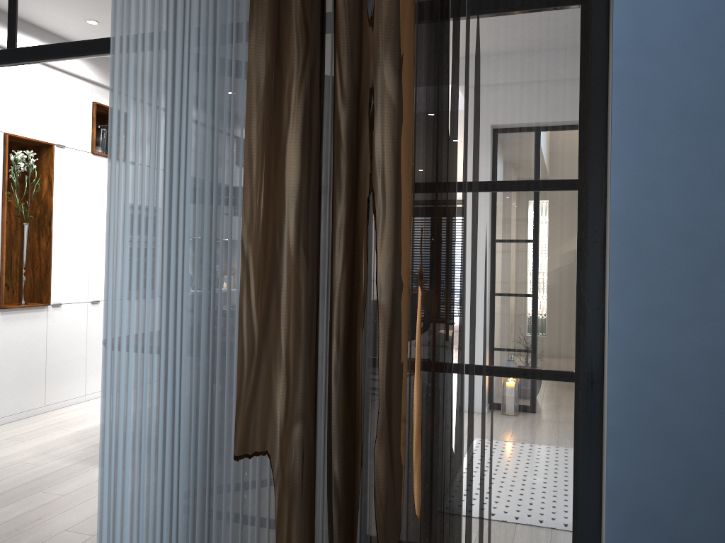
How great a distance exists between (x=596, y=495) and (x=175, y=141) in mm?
1484

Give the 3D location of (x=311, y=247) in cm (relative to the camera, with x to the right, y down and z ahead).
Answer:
(-13, -2, 155)

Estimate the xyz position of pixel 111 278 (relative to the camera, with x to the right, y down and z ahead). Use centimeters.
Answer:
(-73, 7, 182)

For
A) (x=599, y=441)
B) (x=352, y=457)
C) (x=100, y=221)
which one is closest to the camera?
(x=352, y=457)

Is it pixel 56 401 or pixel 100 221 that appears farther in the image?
pixel 100 221

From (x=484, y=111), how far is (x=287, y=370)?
2.93ft

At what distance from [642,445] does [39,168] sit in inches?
216

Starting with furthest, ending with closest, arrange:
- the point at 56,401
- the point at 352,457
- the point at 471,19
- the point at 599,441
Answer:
the point at 56,401 > the point at 471,19 > the point at 599,441 > the point at 352,457

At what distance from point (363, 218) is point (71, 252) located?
5.09 meters

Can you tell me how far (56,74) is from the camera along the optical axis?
5627 mm

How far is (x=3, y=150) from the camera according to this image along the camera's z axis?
511cm

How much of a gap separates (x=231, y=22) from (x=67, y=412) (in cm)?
492

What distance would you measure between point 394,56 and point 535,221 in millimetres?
584

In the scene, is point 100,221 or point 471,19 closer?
point 471,19

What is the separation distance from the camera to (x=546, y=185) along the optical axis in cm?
170

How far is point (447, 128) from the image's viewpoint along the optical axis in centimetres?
154

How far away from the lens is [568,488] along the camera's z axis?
167 centimetres

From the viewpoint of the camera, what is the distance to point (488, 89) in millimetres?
1756

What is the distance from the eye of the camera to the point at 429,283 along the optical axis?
1.54 meters

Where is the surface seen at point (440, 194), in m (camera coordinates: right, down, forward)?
(0.19, -0.15, 1.52)

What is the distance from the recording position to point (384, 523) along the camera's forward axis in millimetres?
1487

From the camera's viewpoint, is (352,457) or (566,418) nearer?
(352,457)

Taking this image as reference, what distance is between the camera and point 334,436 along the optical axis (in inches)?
61.2
